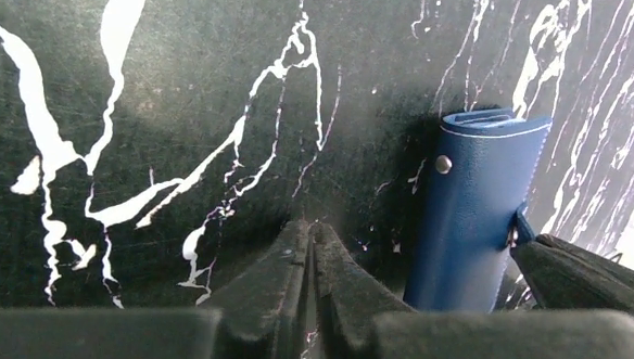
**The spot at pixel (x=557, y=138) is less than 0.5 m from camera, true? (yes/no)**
yes

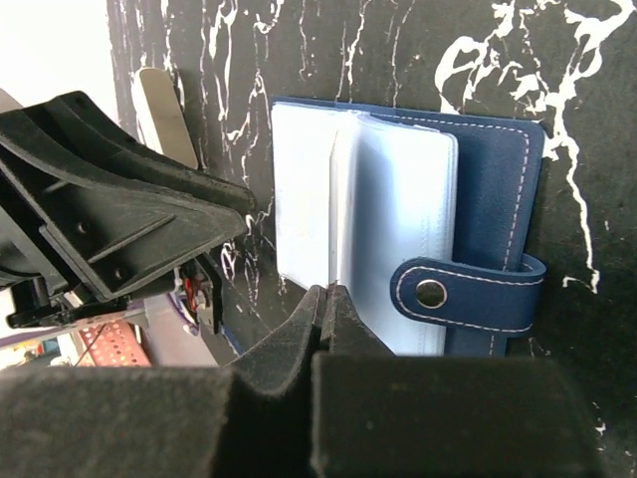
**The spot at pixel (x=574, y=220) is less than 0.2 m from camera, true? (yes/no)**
yes

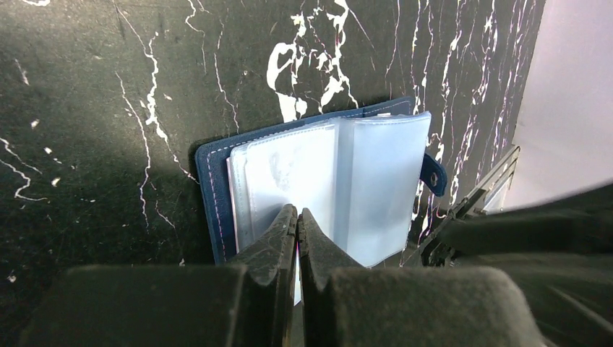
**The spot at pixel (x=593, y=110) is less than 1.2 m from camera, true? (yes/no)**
yes

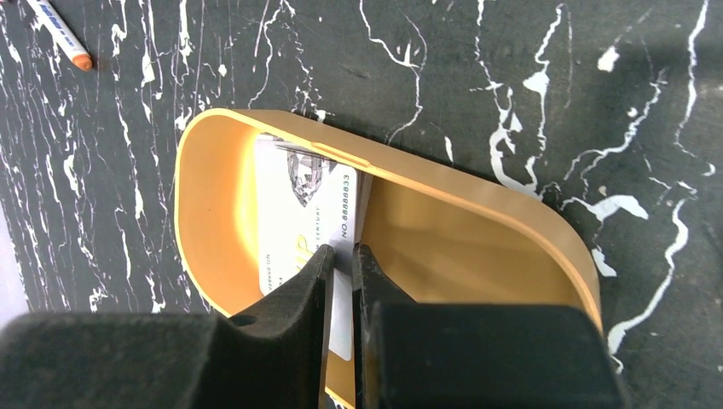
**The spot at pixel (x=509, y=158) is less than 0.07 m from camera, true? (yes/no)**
no

